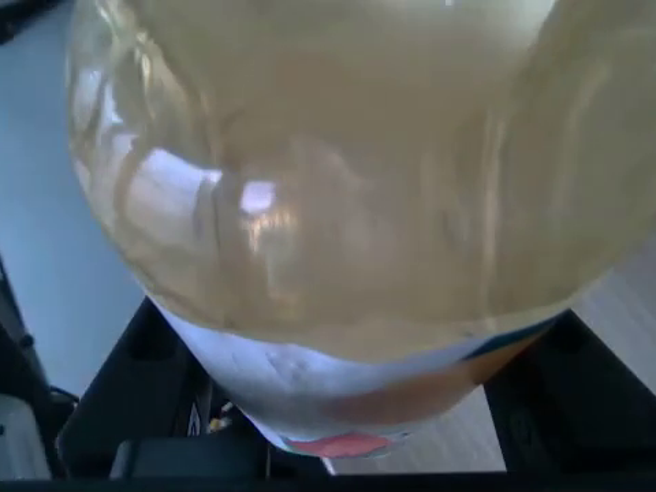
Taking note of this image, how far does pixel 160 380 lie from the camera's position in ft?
0.25

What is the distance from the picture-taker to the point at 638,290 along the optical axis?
285 mm

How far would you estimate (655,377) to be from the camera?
0.27 m

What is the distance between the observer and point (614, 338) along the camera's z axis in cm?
27.8

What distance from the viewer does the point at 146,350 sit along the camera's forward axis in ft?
0.27

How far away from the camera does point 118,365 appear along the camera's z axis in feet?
0.25
